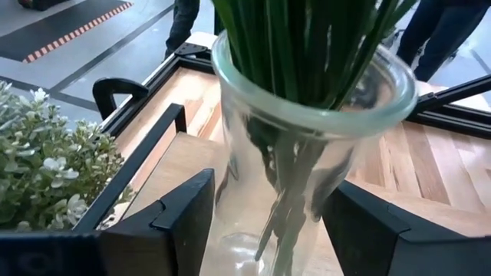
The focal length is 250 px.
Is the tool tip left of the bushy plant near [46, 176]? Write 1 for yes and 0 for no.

0

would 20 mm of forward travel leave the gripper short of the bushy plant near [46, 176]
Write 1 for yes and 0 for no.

1

